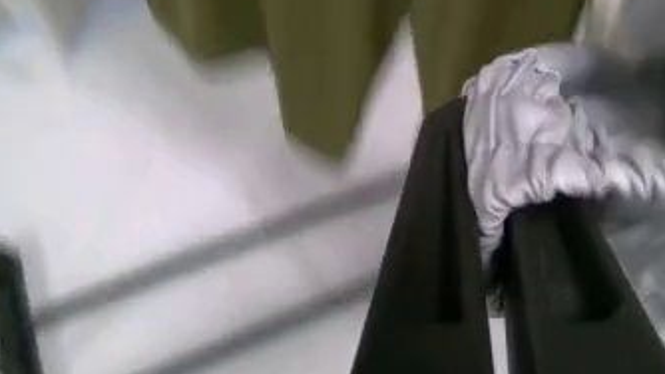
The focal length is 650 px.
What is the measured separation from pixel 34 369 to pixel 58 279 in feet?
0.418

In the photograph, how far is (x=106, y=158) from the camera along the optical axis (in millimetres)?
1068

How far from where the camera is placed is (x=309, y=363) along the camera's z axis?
914 mm

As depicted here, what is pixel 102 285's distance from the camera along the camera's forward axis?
0.963m

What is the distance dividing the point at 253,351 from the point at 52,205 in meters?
0.383

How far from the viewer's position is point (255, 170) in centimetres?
105.4

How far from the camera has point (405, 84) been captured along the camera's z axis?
1124 millimetres

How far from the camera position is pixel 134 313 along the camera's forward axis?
3.094 feet

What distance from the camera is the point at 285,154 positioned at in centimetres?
106.4

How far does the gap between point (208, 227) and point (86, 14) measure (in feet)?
1.558

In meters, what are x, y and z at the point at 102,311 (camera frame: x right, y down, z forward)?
(-0.310, 0.169, 0.944)

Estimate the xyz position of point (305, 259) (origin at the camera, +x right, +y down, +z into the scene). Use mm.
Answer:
(-36, 107, 979)

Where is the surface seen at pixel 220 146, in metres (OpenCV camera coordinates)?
(-0.178, -0.068, 1.079)

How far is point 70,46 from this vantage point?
116.9 cm

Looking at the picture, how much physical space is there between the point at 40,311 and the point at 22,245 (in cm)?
10.9

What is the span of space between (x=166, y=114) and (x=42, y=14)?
25.6cm

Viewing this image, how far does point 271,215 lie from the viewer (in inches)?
39.86
